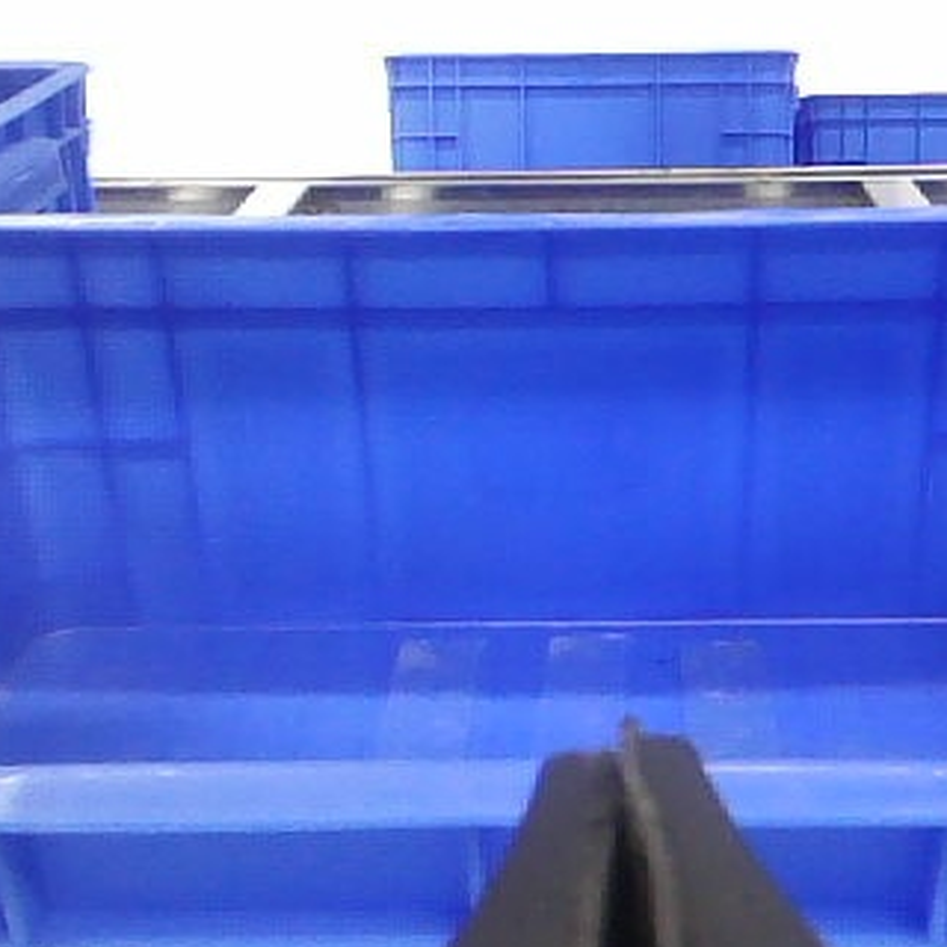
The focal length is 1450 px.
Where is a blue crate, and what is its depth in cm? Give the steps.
Position in the image: (546, 108)
Edges: (392, 112), (794, 112)
Size in the image = 794 - 392 = 402 px
Real size ≈ 40.3 cm
Depth = focal length × real size / size in the image = 1450 × 40.3 / 402 = 145.4 cm
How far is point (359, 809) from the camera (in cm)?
20.7
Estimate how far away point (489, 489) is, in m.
0.522
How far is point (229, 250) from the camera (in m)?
0.489
